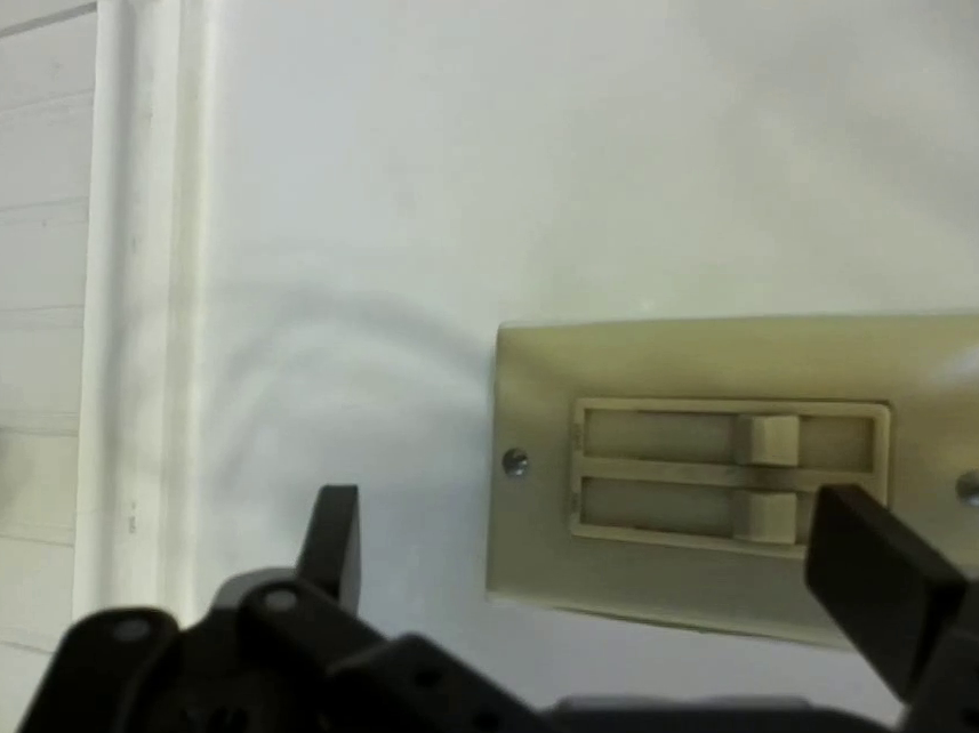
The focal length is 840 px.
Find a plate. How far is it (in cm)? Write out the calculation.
Location: (757, 361)
Edge pixels: (757, 317), (757, 637)
Apparent size = 637 − 317 = 320 px
Physical size ≈ 7.0 cm
Depth = focal length × physical size ÷ apparent size = 840 × 7.0 ÷ 320 = 18.4 cm
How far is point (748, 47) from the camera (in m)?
0.225
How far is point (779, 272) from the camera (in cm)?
22.0
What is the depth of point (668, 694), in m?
0.232
